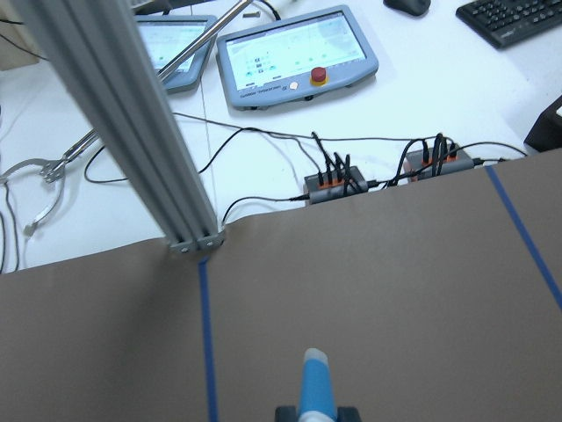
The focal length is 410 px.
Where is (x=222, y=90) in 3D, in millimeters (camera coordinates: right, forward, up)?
(-122, 844, 249)

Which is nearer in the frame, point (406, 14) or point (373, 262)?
point (373, 262)

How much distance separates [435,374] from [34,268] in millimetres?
516

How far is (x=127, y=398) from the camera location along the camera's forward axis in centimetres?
44.6

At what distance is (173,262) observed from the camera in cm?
52.5

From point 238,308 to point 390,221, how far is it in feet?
0.730

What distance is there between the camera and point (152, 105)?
1.092ft

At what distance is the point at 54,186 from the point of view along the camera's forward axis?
752 mm

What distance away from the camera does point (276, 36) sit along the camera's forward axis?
86.8cm

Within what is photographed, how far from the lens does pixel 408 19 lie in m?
0.901

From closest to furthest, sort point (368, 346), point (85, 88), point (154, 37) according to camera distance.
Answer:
point (85, 88) < point (368, 346) < point (154, 37)

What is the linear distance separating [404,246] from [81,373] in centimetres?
41.2

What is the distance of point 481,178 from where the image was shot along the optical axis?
0.548 metres

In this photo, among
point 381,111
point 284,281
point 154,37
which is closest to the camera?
point 284,281

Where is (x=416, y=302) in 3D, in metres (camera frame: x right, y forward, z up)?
(0.157, 0.470, -0.108)

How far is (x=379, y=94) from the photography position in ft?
2.607

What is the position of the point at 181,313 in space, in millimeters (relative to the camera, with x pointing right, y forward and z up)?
(-121, 490, -126)

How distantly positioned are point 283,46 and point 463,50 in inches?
14.66

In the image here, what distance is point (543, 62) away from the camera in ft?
2.611

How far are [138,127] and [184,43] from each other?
616 millimetres

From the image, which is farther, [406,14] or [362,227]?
[406,14]

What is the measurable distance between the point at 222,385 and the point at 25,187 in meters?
0.569

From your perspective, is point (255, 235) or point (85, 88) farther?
point (255, 235)
